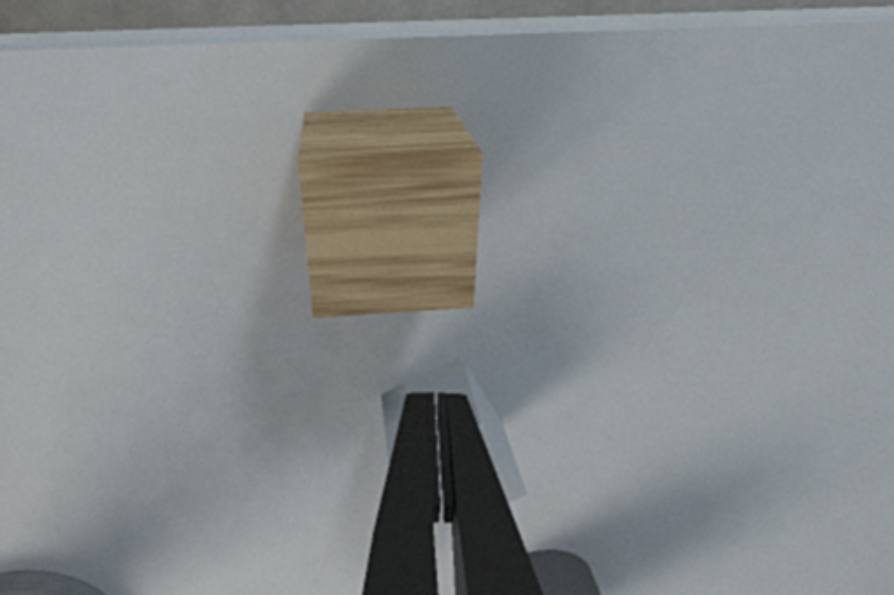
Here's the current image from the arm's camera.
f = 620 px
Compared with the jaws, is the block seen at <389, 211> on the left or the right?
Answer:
left
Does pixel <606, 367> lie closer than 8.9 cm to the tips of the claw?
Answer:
No
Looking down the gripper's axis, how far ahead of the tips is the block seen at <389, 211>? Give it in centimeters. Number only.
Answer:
7.8
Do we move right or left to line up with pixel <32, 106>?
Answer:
left
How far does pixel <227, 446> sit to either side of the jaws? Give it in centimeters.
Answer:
9.6 left
